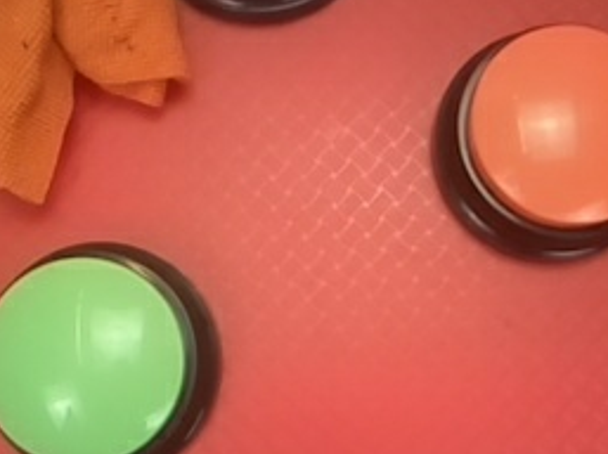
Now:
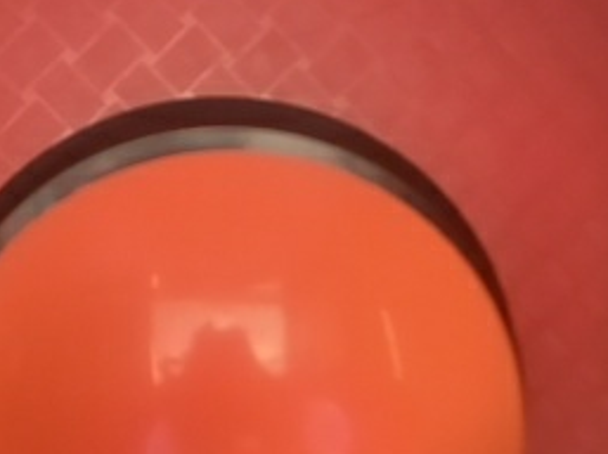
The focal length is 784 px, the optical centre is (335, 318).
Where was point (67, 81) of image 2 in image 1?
[483, 34]
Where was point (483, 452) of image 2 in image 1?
out of view
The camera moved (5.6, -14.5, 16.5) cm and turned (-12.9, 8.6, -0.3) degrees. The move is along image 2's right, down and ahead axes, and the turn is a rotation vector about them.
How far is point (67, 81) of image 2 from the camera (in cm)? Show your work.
In image 1: (483, 34)
Lens distortion: small
Corrected for the turn = (483, 34) rotated by (12.9, -8.6, 0.3) degrees = (375, -179)
Parallax in x = 375 - 67 = 308 px
Pixels from centre = 375 - 335 = 40 px
Depth = (focal length * move right - pixels from centre * move ahead) / parallax = (784 * 5.6 - 40 * 16.5) / 308 = (4390.4 - 660) / 308 = 3730.4 / 308 = 12.1 cm
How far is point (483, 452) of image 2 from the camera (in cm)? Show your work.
In image 1: out of view, so can't triangulate
Estimated depth ~ 10.0 cm
